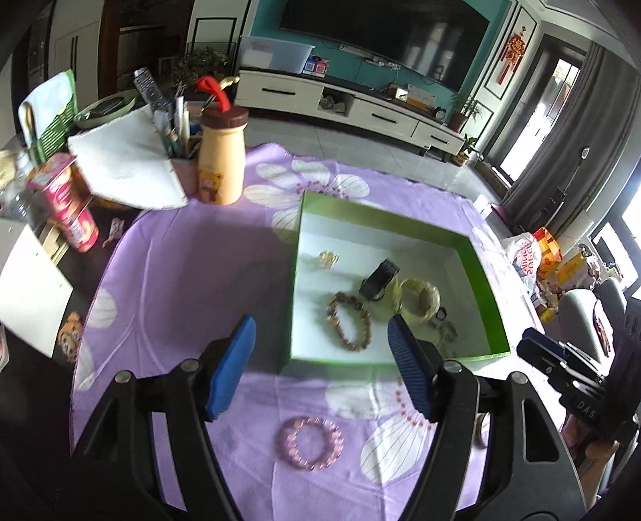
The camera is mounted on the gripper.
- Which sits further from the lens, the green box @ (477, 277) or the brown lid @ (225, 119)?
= green box
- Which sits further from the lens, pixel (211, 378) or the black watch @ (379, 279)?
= black watch @ (379, 279)
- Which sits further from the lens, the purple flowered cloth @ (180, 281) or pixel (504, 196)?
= pixel (504, 196)
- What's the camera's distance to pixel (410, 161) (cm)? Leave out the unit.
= 186.0
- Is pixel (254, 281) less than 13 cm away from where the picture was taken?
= No
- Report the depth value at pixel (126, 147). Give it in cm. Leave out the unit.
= 24.9
